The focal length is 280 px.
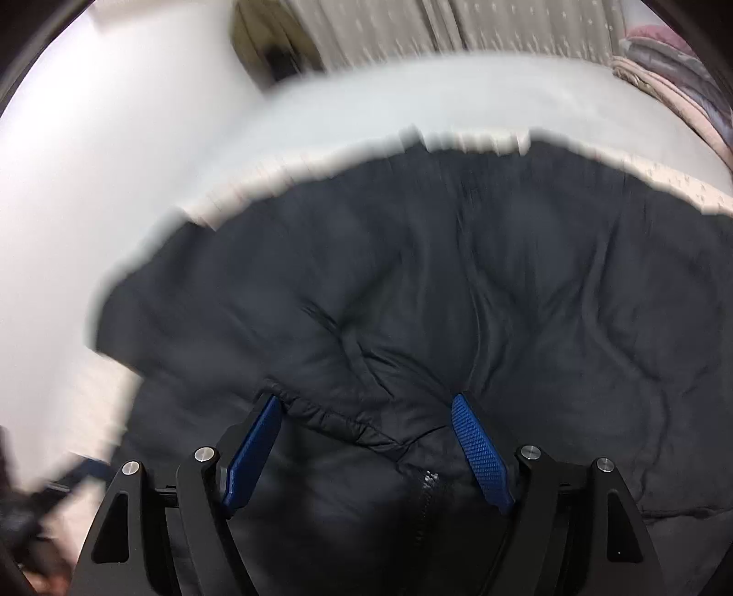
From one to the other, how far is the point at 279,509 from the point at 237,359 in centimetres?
8.0

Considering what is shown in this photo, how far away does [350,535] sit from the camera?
0.296 ft

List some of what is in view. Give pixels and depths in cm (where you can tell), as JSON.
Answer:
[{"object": "white wall", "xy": [92, 138]}, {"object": "folded-in sleeve cuff", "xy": [330, 417], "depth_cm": 11.6}, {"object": "jacket", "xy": [458, 284], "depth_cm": 13.0}]

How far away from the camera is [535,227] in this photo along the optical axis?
12.9cm

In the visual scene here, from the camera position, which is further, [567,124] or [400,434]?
[567,124]

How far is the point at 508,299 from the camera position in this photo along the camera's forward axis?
0.12 metres

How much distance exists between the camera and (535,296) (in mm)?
118

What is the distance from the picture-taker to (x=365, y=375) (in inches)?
4.83

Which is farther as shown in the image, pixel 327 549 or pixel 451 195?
pixel 451 195

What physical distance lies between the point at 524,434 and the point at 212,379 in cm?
15.9

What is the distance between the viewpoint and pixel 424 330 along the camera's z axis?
0.12 meters

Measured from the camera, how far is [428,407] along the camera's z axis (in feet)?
0.36

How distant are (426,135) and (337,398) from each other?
0.967 ft

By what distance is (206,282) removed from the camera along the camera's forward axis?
0.567ft

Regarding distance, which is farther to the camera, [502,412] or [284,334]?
[284,334]

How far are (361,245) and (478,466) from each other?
12.0 centimetres

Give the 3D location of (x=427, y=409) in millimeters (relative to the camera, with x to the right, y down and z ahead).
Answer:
(25, 37, 111)

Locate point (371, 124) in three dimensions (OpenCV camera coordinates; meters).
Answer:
(0.006, -0.270, 0.326)
